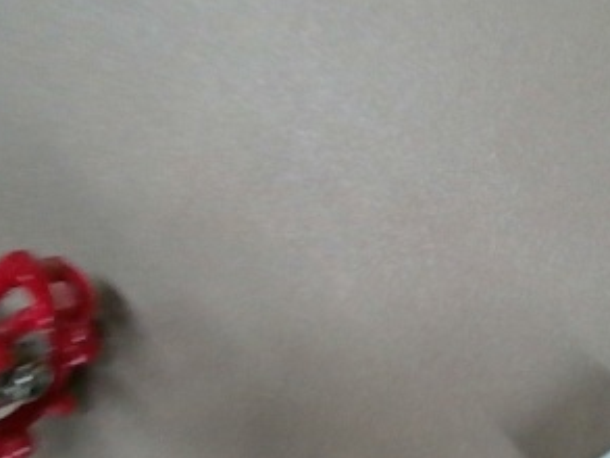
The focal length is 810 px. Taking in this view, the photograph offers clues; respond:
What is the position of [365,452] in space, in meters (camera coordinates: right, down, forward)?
(0.014, 0.052, 0.183)

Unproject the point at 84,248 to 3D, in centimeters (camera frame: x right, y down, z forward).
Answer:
(-5.3, 0.5, 19.6)

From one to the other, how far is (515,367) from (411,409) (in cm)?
2.5

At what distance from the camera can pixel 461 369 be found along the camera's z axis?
0.594 ft

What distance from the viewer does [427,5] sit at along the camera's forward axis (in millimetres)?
187

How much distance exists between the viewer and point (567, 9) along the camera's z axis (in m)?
0.183

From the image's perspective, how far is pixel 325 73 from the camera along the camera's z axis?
190 millimetres

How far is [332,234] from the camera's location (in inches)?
7.37

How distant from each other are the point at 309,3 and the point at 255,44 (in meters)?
0.015

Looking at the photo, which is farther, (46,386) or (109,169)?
(109,169)

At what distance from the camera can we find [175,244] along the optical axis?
0.631 feet

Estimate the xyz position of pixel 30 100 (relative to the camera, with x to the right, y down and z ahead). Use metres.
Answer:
(-0.066, -0.030, 0.199)

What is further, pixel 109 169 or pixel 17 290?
pixel 109 169

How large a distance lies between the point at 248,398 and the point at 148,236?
0.149 feet

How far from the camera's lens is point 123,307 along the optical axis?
0.193 metres

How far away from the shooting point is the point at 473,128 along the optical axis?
18.4 centimetres

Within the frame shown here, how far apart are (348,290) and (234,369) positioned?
0.033 m

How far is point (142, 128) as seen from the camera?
7.68 inches

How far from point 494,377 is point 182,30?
0.355 feet

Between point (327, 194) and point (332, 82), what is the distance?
26mm
